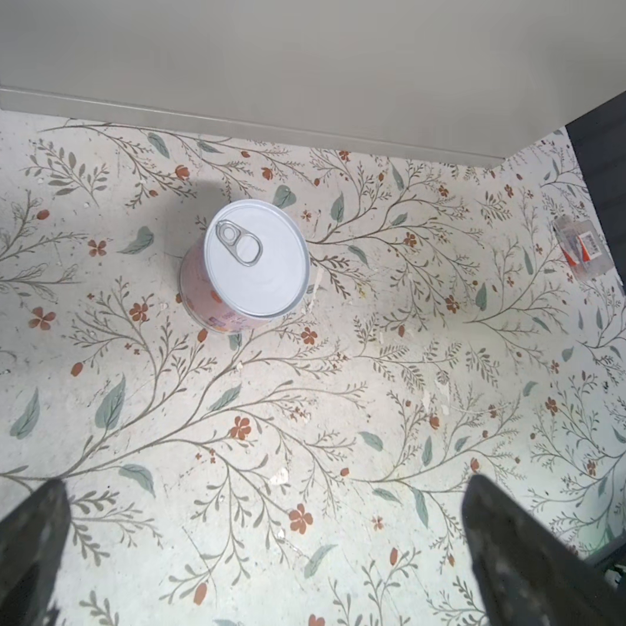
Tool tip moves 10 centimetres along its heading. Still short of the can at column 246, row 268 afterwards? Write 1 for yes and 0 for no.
1
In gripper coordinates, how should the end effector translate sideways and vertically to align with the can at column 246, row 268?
0.8 centimetres left; 2.2 centimetres down
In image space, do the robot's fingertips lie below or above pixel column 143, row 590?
above
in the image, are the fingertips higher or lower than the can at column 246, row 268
lower
